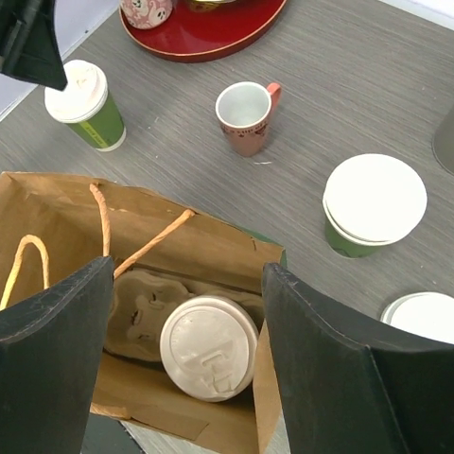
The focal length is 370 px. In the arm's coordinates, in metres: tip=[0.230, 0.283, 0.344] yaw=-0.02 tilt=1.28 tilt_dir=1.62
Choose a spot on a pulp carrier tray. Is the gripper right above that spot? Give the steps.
Pulp carrier tray: at (136, 308)
Going straight down, the gripper lands at: (235, 328)
Gap right in the image ≈ -0.137 m
Gap up in the image ≈ 0.043 m
Image right, in the arm's axes = (cos(yaw), sin(yaw)) = (cos(-0.02), sin(-0.02)) = (1.000, -0.020)
Image up, in the arm's axes = (-sin(yaw), cos(yaw)) = (0.020, 1.000)
Move = gap right × image right + gap up × image up = -0.137 × (1.000, -0.020) + 0.043 × (0.020, 1.000) = (-0.136, 0.046) m
Goal = tip + move = (0.230, 0.283) + (-0.136, 0.046) = (0.094, 0.329) m
Distance to move = √((-0.136)² + 0.046²) = 0.144 m
Lined up (within 0.02 m)? 0.144 ≥ 0.02, so no
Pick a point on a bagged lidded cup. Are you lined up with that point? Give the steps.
Bagged lidded cup: at (207, 346)
Going straight down, the gripper lands at: (235, 328)
Gap right in the image ≈ -0.026 m
Gap up in the image ≈ -0.014 m
Image right, in the arm's axes = (cos(yaw), sin(yaw)) = (cos(-0.02), sin(-0.02)) = (1.000, -0.020)
Image up, in the arm's axes = (-sin(yaw), cos(yaw)) = (0.020, 1.000)
Move = gap right × image right + gap up × image up = -0.026 × (1.000, -0.020) + (-0.014) × (0.020, 1.000) = (-0.026, -0.013) m
Goal = tip + move = (0.230, 0.283) + (-0.026, -0.013) = (0.204, 0.270) m
Distance to move = √((-0.026)² + (-0.013)²) = 0.029 m
Lined up (within 0.02 m)? 0.029 ≥ 0.02, so no
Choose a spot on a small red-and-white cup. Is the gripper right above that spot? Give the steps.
Small red-and-white cup: at (246, 114)
Going straight down, the gripper lands at: (235, 328)
Gap right in the image ≈ 0.017 m
Gap up in the image ≈ 0.286 m
Image right, in the arm's axes = (cos(yaw), sin(yaw)) = (cos(-0.02), sin(-0.02)) = (1.000, -0.020)
Image up, in the arm's axes = (-sin(yaw), cos(yaw)) = (0.020, 1.000)
Move = gap right × image right + gap up × image up = 0.017 × (1.000, -0.020) + 0.286 × (0.020, 1.000) = (0.023, 0.286) m
Goal = tip + move = (0.230, 0.283) + (0.023, 0.286) = (0.253, 0.569) m
Distance to move = √(0.023² + 0.286²) = 0.287 m
Lined up (within 0.02 m)? 0.287 ≥ 0.02, so no
